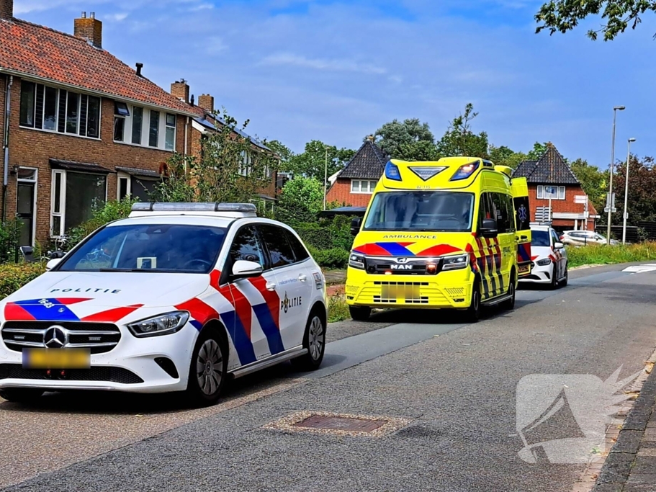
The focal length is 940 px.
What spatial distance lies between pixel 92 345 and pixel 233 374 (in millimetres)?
1477

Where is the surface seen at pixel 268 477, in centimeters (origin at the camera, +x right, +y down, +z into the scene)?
(-36, 139, 565)

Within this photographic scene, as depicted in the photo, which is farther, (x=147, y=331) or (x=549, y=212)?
(x=549, y=212)

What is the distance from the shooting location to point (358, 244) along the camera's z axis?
50.1ft

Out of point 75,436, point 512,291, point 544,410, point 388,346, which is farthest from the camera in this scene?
point 512,291

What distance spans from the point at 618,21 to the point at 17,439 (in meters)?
16.0

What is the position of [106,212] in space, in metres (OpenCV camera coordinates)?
(-5.96, -0.89, 25.28)

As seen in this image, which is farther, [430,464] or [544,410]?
[544,410]

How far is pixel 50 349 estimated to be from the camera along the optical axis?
7.17 metres

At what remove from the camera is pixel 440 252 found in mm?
14820

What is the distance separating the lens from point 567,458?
21.0 feet

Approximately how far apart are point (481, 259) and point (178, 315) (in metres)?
9.04

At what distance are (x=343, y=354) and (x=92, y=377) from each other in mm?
4748

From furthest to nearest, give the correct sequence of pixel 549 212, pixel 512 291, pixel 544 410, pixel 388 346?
pixel 549 212
pixel 512 291
pixel 388 346
pixel 544 410

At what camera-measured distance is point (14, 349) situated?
728 centimetres

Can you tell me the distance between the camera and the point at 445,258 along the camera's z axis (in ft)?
48.7

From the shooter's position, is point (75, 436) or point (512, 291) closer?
point (75, 436)

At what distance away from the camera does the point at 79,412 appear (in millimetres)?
7519

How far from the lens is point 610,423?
25.0ft

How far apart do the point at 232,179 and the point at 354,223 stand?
25.7 ft

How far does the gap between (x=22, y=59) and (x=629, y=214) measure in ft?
193

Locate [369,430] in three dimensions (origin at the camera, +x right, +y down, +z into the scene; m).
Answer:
(0.31, 1.38, 7.10)

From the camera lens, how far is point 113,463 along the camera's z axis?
19.2ft
